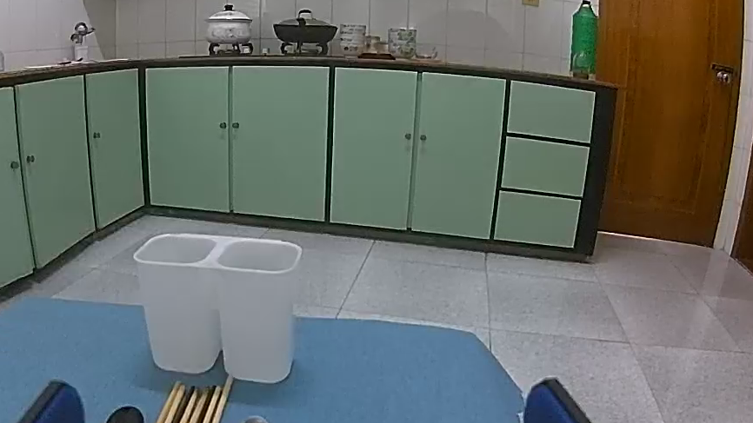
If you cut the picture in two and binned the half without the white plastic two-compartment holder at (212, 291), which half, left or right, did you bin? Right
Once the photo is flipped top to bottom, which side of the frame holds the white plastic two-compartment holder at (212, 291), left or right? Left
